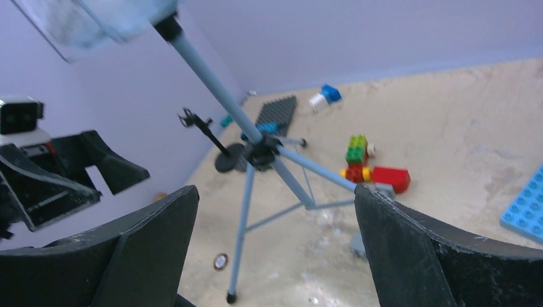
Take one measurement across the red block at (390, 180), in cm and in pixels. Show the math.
Actual size ≈ 6.6 cm
Opposite edges: (372, 178), (409, 182)
Size in pixels = √((409 − 372)² + (182 − 178)²) = 37 px
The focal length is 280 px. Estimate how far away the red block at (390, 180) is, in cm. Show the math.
Depth = focal length × actual size / size in pixels = 280 × 6.6 / 37 = 49.9 cm
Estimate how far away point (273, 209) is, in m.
0.654
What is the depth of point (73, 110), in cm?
72.7
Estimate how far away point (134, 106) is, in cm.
84.3
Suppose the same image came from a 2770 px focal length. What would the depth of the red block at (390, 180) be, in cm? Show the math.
Depth = focal length × actual size / size in pixels = 2770 × 6.6 / 37 = 494.1 cm
